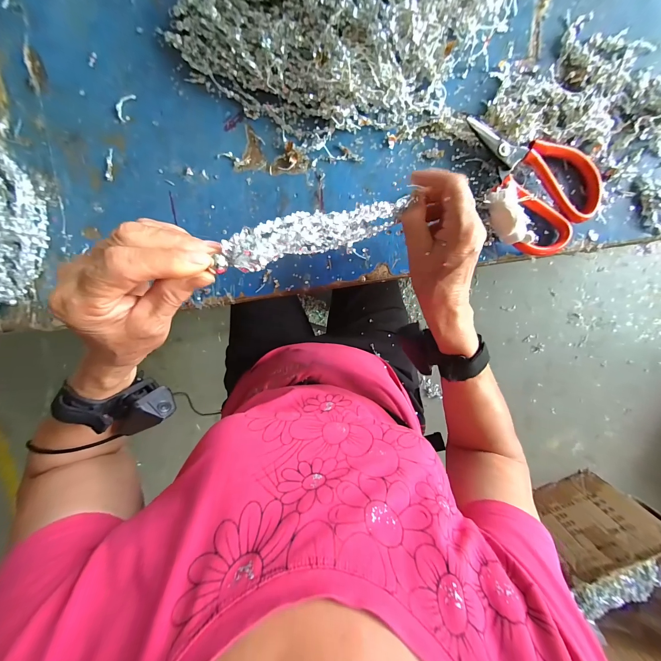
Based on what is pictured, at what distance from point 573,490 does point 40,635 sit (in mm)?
1468

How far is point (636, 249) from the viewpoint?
3.230 ft

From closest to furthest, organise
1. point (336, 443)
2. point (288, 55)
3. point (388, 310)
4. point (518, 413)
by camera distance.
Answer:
1. point (336, 443)
2. point (288, 55)
3. point (388, 310)
4. point (518, 413)

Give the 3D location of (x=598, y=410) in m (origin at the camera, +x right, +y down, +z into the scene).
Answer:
(1.046, 0.312, 1.088)

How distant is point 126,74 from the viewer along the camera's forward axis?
1.026ft

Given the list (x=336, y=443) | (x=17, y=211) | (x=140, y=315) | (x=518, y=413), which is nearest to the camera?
(x=140, y=315)

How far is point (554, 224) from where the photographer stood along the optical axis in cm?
31.7

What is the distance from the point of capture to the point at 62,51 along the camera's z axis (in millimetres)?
314

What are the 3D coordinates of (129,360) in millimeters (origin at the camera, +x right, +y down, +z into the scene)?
(-144, 22, 200)

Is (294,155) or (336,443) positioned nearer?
(336,443)

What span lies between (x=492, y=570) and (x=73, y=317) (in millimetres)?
307

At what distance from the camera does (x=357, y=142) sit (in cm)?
31.8

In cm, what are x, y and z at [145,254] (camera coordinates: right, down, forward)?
(-10.0, -4.1, 15.1)

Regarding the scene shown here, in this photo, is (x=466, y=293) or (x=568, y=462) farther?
(x=568, y=462)

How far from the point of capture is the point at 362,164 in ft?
1.053

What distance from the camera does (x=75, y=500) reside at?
0.256 metres

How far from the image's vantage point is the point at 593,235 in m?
0.325

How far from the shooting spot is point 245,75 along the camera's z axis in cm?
29.7

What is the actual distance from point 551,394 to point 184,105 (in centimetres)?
135.8

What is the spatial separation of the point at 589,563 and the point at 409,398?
3.192 ft

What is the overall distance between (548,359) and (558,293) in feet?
0.806

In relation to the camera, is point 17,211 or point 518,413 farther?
point 518,413

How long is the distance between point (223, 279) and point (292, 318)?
0.172 metres
